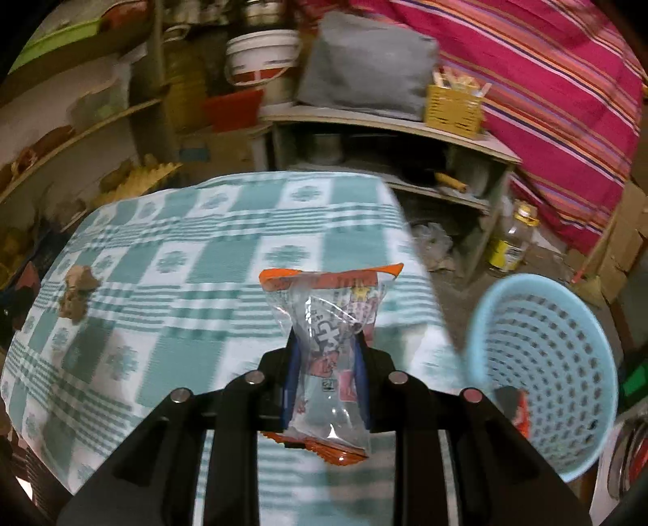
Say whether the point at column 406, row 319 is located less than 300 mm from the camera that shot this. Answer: yes
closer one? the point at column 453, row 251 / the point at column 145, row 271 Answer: That would be the point at column 145, row 271.
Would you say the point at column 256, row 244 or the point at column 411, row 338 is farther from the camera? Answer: The point at column 256, row 244 is farther.
